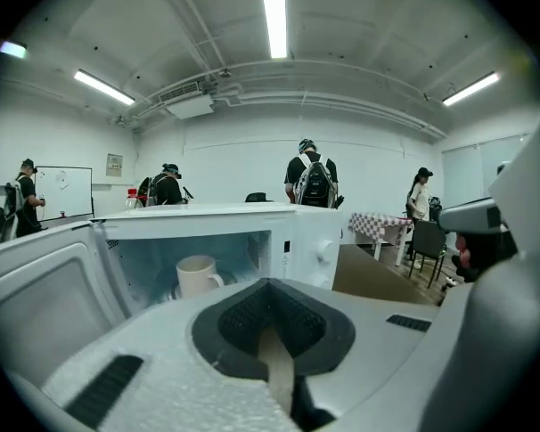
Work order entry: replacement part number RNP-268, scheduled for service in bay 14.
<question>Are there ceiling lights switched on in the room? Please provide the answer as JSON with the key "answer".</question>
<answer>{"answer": "yes"}</answer>
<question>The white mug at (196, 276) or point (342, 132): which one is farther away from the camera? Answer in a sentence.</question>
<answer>Between the white mug at (196, 276) and point (342, 132), the greater distance from the camera belongs to point (342, 132).</answer>
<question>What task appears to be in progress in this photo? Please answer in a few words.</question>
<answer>Handling items at a microwave.</answer>
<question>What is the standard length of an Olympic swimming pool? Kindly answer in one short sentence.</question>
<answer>An Olympic swimming pool is 50 metres long.</answer>
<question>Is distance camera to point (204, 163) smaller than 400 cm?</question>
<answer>Yes.</answer>
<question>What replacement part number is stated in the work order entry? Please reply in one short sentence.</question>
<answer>The replacement part number is RNP-268.</answer>
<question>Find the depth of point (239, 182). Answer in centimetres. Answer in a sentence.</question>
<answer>From the viewpoint of this photo, point (239, 182) is 259 cm away.</answer>
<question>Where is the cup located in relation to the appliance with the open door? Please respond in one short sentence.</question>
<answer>The cup is inside the microwave.</answer>
